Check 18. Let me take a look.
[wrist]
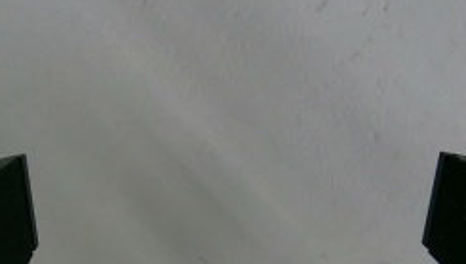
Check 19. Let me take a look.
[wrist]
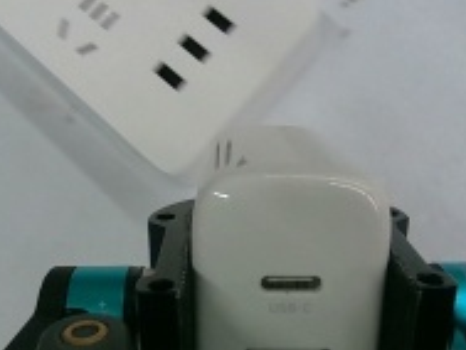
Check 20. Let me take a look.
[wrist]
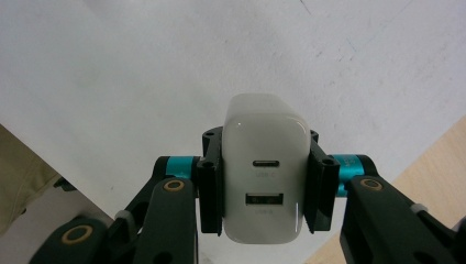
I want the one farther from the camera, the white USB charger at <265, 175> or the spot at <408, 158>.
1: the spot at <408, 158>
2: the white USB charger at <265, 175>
1
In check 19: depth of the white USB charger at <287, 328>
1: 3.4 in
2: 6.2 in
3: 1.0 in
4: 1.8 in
1
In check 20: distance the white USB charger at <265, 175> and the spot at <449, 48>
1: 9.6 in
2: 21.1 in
1
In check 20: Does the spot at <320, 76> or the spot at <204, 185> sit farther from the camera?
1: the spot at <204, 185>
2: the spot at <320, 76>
2
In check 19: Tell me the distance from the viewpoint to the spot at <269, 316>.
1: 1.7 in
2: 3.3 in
2
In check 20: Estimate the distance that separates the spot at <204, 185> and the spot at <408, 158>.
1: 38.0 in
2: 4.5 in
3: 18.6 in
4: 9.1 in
4
